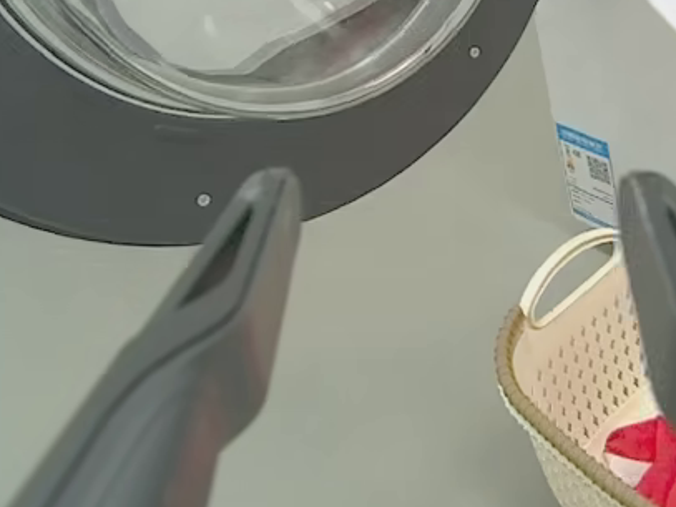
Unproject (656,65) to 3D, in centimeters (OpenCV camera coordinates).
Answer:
(22.8, -13.1, 55.6)

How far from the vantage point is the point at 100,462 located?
7.1 centimetres

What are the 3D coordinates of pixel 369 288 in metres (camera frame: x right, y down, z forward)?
(0.032, 0.034, 0.809)

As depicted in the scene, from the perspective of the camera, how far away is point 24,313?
90.1 cm

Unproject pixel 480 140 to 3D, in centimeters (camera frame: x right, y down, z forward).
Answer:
(16.8, -13.0, 94.8)

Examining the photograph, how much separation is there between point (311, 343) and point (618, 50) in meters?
0.381

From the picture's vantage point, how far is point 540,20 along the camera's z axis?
0.636m

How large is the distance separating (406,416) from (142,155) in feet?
1.106

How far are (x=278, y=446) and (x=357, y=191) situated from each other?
0.266 meters

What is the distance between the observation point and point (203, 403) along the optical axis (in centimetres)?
7.9

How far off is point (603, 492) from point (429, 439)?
22.3cm

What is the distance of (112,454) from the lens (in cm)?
7.1

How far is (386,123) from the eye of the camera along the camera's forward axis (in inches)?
19.72

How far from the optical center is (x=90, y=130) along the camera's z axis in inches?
16.74

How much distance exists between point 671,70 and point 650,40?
26 millimetres

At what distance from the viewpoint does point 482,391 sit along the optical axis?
67.3cm

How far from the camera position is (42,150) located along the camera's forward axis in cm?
41.9
